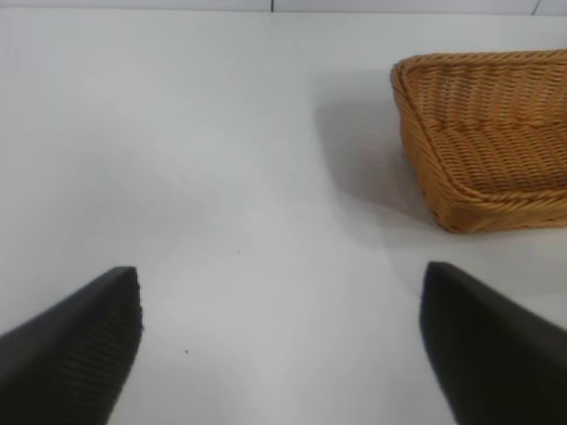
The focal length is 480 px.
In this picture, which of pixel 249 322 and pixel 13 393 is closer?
pixel 13 393

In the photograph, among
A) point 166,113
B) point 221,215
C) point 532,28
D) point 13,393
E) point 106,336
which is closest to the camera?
point 13,393

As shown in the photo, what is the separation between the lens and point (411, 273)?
425 mm

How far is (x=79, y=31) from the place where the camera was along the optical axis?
0.623m

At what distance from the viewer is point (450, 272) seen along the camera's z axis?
0.367 ft

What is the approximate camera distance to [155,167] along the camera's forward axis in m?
0.487

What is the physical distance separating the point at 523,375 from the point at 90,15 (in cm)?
70.7

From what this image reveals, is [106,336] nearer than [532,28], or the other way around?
[106,336]

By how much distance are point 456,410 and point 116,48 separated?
2.003 ft

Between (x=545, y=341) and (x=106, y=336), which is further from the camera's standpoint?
(x=106, y=336)

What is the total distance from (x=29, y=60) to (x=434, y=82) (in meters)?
0.476

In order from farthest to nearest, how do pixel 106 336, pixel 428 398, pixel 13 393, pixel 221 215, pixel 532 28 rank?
pixel 532 28 > pixel 221 215 > pixel 428 398 > pixel 106 336 > pixel 13 393

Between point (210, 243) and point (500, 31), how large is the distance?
0.527m

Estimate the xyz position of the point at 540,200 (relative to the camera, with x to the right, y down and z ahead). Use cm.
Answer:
(19.9, -0.9, 37.1)

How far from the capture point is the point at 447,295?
10.9cm

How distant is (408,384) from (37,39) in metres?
0.588

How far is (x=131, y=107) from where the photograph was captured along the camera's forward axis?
1.768 feet

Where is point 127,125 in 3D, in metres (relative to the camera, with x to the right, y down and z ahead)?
(-0.170, -0.095, 0.522)

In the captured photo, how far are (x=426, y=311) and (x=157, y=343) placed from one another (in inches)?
11.66

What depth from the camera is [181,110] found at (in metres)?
0.541

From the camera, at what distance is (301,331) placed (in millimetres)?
386

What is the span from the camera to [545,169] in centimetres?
49.2

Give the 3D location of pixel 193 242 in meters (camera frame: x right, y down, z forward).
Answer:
(-0.082, 0.027, 0.435)
